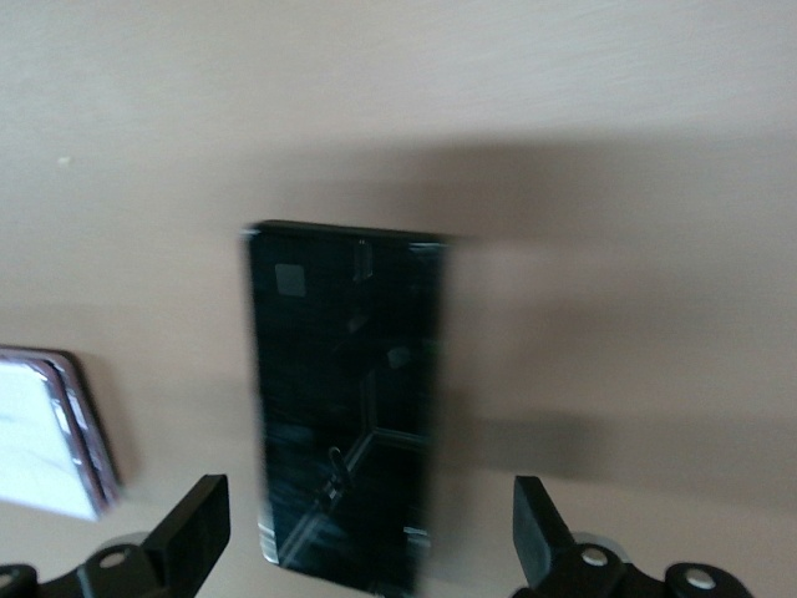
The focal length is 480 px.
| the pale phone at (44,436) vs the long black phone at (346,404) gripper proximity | The long black phone |
